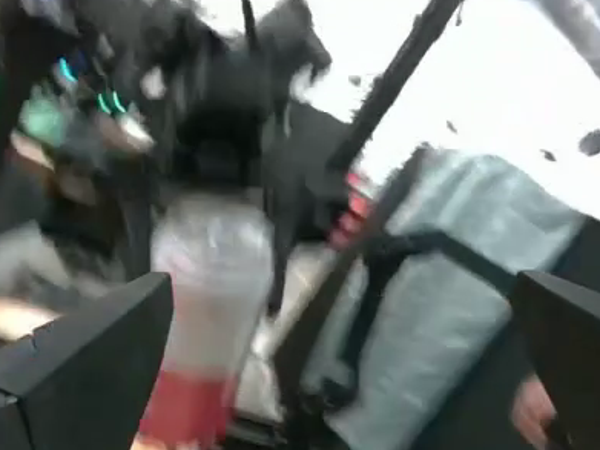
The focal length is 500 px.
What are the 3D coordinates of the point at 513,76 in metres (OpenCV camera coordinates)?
(1.626, -1.135, 3.730)

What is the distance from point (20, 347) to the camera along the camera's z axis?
71 mm

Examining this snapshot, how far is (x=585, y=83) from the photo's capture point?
3708 mm

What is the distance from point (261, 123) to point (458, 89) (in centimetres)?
382.5

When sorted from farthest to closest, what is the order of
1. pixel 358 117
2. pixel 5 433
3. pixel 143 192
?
pixel 358 117, pixel 143 192, pixel 5 433

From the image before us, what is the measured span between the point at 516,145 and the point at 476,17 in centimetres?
101.5

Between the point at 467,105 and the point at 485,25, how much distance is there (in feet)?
2.011

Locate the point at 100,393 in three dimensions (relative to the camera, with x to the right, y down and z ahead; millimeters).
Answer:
(-31, 26, 78)

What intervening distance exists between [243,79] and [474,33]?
3.953 metres

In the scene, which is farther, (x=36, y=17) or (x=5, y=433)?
(x=36, y=17)

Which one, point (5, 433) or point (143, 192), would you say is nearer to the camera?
point (5, 433)

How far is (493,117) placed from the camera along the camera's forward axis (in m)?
3.764

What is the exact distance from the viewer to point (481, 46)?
3735 mm

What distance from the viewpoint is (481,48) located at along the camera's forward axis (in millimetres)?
3736

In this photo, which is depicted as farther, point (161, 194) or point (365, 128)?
point (365, 128)

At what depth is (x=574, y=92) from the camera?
3713mm

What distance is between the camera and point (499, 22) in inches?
145.27

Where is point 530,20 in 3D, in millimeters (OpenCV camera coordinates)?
(1743, -1546, 3681)

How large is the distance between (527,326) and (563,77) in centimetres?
425.6

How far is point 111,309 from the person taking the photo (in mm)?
85

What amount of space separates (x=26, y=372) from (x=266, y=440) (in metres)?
0.825

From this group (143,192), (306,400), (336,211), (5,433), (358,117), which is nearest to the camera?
(5,433)

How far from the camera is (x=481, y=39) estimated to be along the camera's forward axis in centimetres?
372.7
